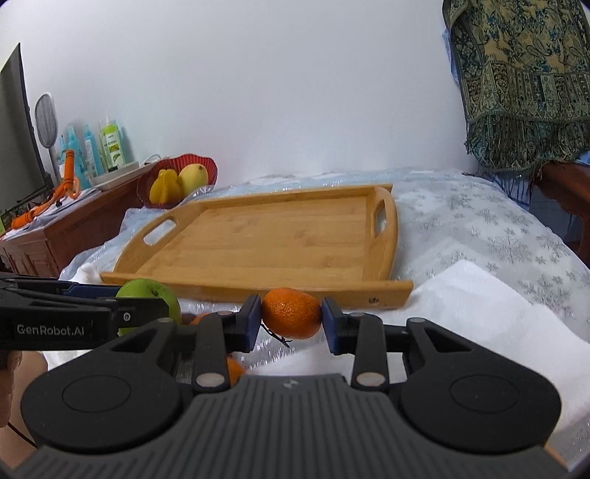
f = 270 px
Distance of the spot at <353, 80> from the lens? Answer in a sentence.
The camera sees the spot at <353, 80> at a depth of 658 mm.
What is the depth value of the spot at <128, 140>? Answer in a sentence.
The distance between the lens and the spot at <128, 140> is 872 mm.
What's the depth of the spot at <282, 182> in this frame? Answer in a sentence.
Measured from the camera, the spot at <282, 182> is 706 mm away.
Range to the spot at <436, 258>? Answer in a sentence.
The camera is separated from the spot at <436, 258> by 265 mm.
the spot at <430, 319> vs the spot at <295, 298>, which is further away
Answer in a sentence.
Seen from the camera, of the spot at <430, 319> and the spot at <295, 298> the further one is the spot at <430, 319>.
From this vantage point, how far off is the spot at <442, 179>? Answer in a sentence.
The camera depth at the spot at <442, 179> is 504 mm.
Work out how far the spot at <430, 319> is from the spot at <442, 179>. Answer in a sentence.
The distance from the spot at <430, 319> to the spot at <442, 179> is 413 mm.
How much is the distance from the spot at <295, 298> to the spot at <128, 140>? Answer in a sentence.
The 3D distance between the spot at <295, 298> and the spot at <128, 140> comes to 1039 mm.
